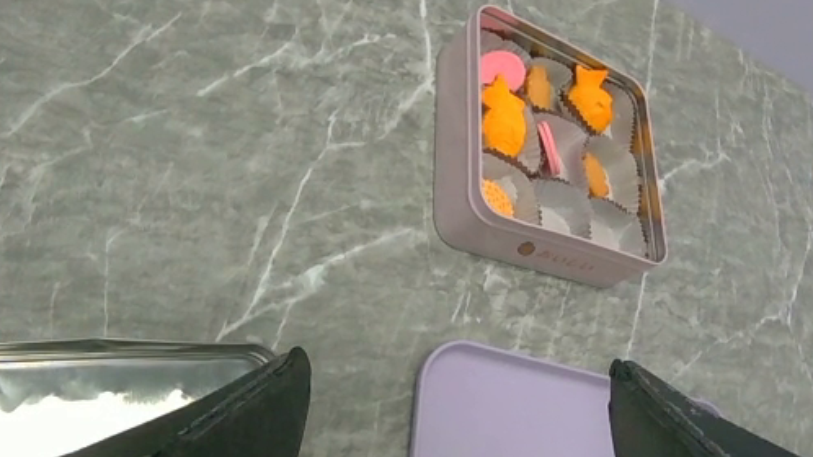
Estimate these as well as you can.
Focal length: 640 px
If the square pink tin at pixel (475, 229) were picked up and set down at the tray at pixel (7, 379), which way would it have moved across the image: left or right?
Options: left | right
left
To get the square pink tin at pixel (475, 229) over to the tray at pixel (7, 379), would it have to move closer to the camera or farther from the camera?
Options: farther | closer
closer
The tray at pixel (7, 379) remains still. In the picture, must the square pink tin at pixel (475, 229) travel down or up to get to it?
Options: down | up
down
